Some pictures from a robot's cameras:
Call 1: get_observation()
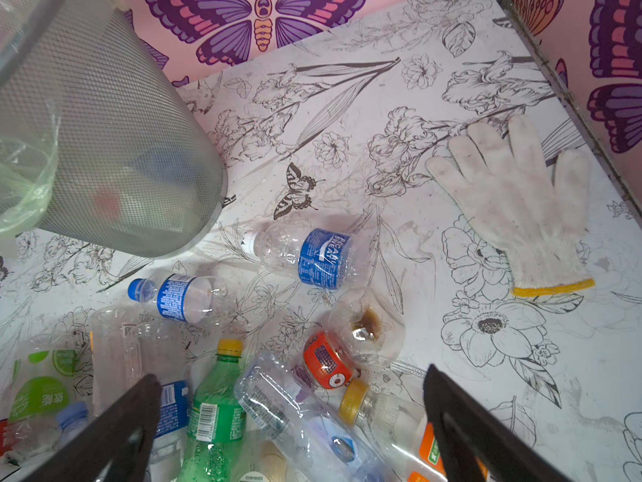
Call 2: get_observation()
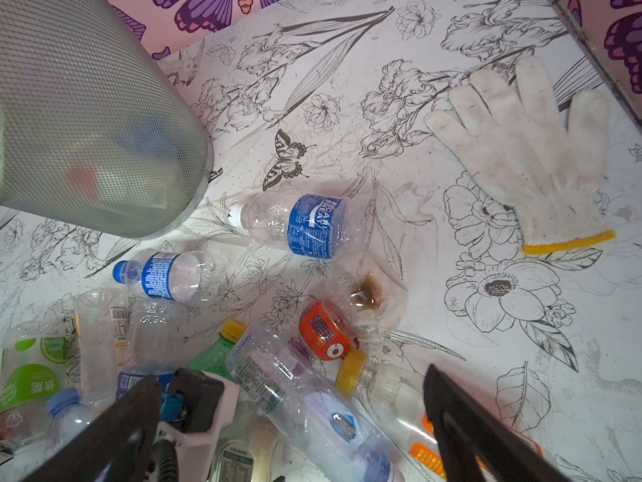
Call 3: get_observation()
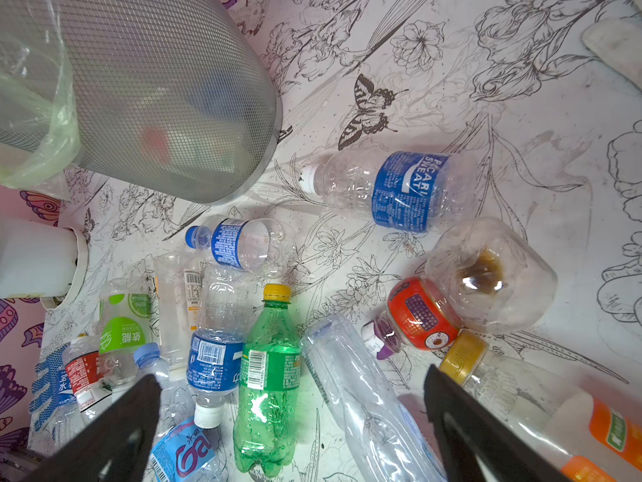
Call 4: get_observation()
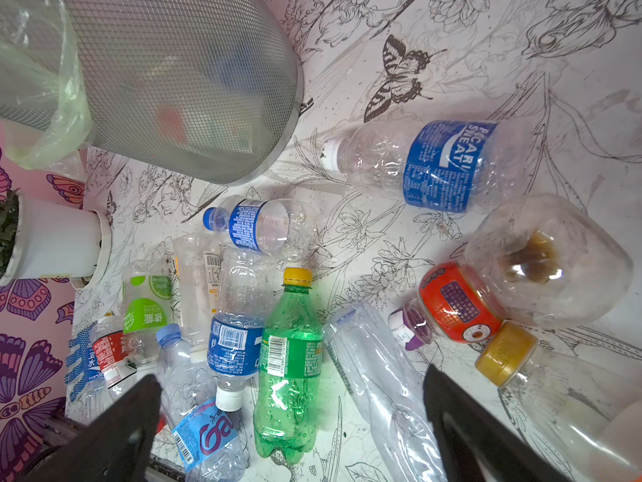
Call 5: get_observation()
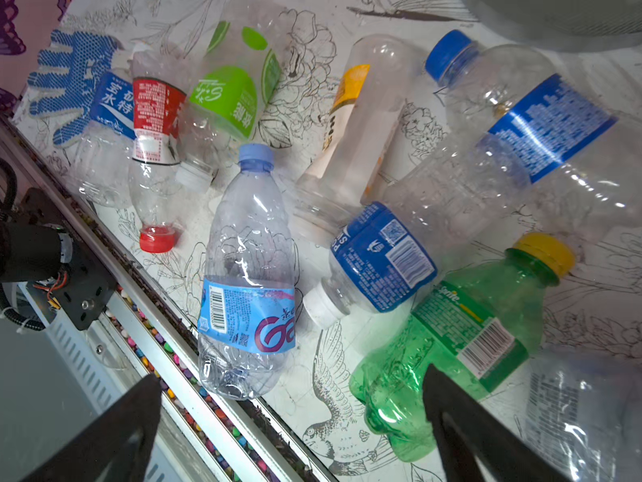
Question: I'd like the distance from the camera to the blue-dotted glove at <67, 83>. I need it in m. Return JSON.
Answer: {"answer_m": 0.329}

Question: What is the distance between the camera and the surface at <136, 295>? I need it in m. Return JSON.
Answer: {"answer_m": 0.292}

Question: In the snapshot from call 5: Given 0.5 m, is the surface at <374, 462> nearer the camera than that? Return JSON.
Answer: {"answer": true}

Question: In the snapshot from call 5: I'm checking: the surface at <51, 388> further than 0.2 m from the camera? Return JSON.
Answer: {"answer": true}

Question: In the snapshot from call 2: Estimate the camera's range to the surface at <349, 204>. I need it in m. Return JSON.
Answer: {"answer_m": 0.341}

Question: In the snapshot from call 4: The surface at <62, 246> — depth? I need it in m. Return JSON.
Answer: {"answer_m": 0.456}

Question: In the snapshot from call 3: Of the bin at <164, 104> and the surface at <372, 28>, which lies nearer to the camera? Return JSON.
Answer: {"answer": "bin at <164, 104>"}

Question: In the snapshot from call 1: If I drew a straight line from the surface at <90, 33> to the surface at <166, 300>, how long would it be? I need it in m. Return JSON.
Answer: {"answer_m": 0.258}

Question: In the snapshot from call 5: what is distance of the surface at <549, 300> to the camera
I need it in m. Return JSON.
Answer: {"answer_m": 0.218}

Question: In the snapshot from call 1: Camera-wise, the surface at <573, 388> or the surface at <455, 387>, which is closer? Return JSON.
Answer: {"answer": "surface at <455, 387>"}

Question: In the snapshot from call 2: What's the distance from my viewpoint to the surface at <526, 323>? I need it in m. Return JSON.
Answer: {"answer_m": 0.280}

